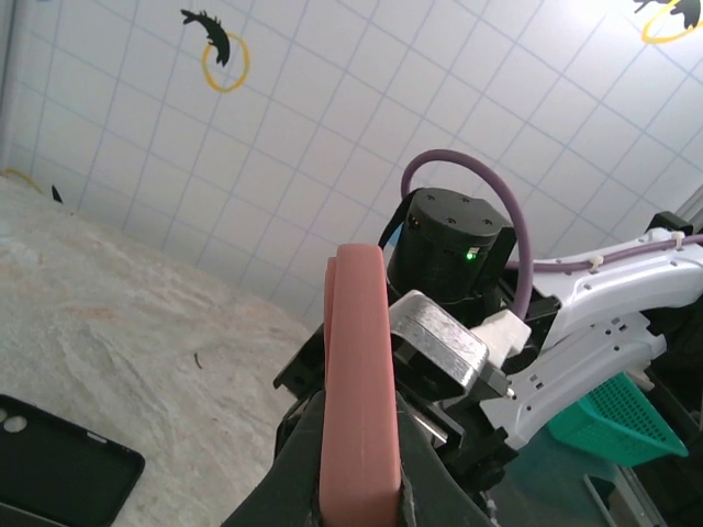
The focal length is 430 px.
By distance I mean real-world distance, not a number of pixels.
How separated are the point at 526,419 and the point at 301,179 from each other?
1.540ft

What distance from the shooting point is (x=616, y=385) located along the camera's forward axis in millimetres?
946

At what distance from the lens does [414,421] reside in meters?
0.08

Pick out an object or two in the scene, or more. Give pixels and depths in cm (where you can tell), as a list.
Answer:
- case (68,463): 36.9 cm
- teal basket (614,423)

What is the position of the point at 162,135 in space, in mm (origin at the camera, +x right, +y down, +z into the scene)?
(-293, -202, 666)

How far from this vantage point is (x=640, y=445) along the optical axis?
2.577 ft

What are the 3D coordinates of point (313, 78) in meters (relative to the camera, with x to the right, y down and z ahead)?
(-0.054, -0.273, 0.626)

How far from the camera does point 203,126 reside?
0.66 metres

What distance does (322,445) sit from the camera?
69mm

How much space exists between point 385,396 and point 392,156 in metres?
0.64

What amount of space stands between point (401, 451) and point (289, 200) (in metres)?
0.67

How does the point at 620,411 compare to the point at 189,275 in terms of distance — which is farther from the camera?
the point at 620,411

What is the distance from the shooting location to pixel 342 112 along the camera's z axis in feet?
2.12

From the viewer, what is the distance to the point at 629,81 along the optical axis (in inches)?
24.38

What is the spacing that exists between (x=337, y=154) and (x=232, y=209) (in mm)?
200

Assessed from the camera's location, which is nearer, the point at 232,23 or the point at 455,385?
the point at 455,385

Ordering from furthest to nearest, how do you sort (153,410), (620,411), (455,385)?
1. (620,411)
2. (153,410)
3. (455,385)

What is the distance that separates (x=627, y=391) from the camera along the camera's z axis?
0.93m
